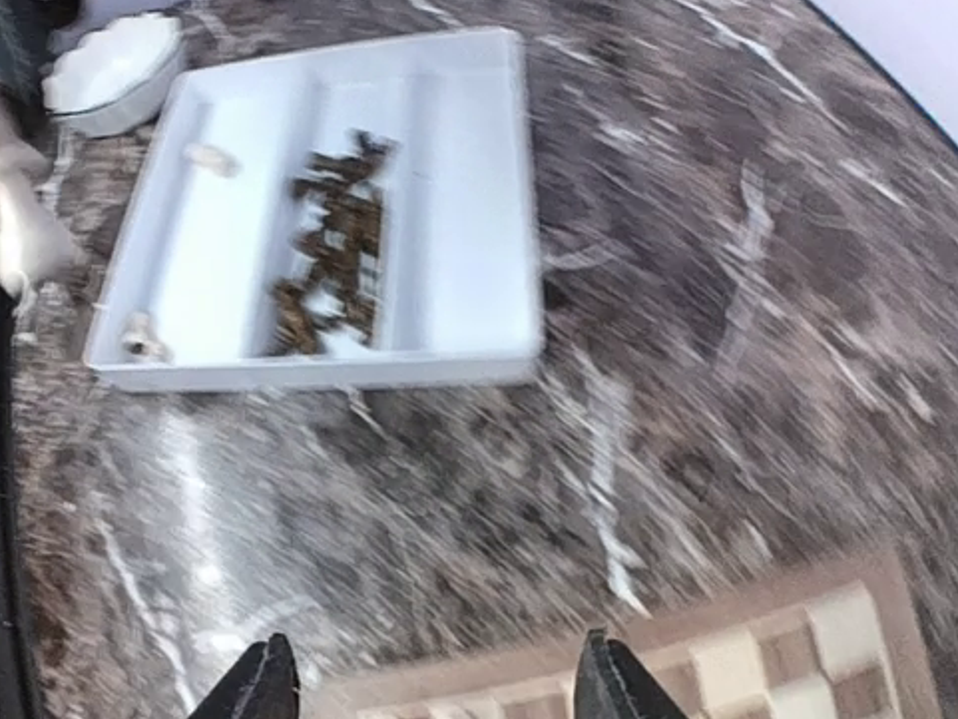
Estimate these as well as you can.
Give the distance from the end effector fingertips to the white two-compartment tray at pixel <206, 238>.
16.1 inches
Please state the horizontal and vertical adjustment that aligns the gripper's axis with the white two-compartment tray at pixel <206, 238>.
left: 6.3 inches and down: 2.0 inches
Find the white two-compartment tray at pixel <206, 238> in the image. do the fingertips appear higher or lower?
lower
